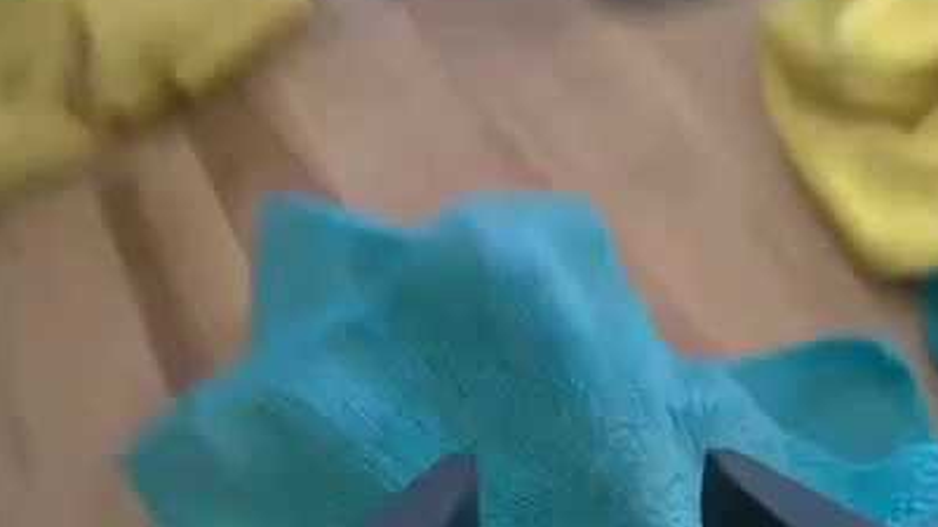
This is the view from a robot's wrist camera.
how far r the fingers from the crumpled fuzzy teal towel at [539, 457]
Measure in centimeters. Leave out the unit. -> 9.4
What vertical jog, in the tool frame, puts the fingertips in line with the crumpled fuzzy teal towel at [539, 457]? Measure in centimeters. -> down: 4.2
